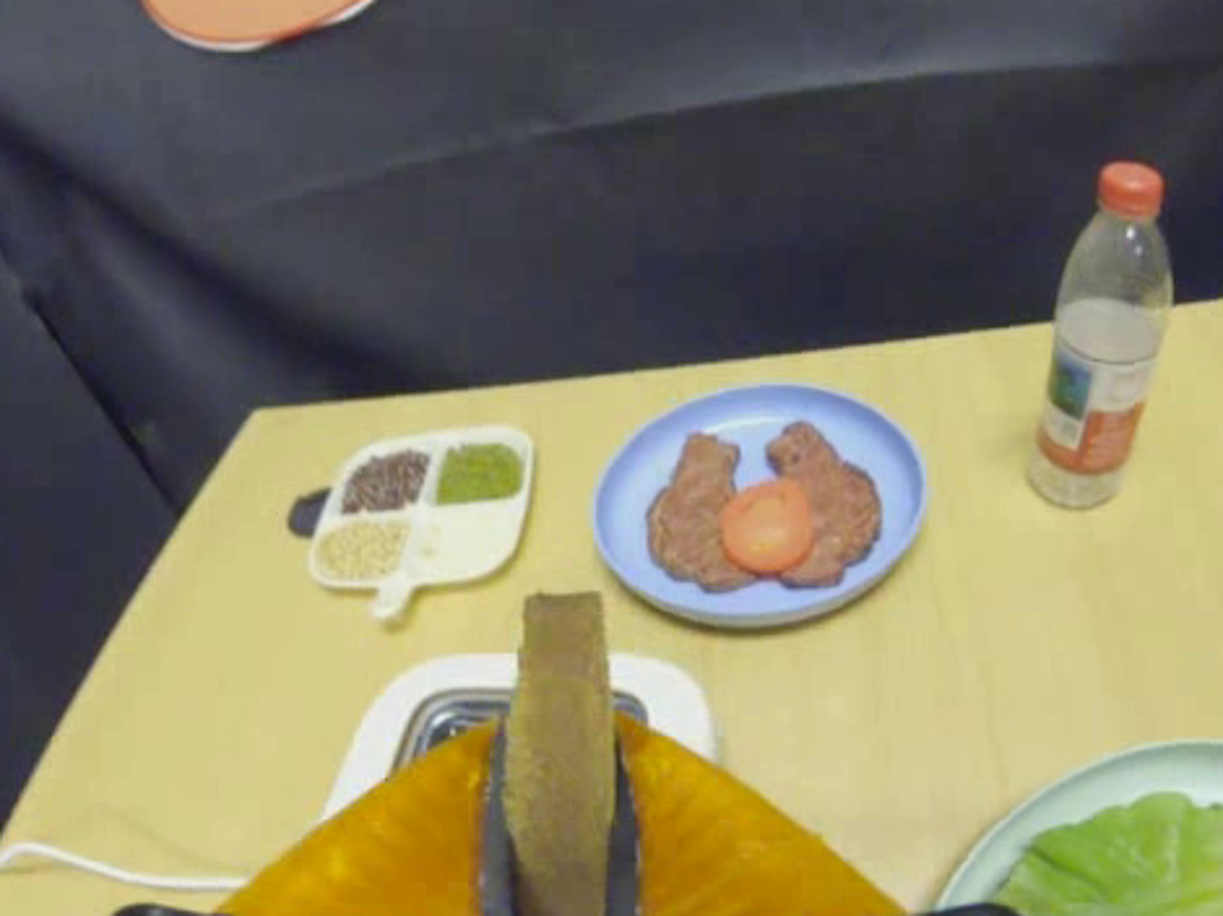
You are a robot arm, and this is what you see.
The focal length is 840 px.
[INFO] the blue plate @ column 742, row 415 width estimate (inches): 8.3
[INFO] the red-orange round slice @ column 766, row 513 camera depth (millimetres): 493
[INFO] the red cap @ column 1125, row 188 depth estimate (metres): 0.340
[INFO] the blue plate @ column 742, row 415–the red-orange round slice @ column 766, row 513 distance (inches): 4.5
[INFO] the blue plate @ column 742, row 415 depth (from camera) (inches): 23.2
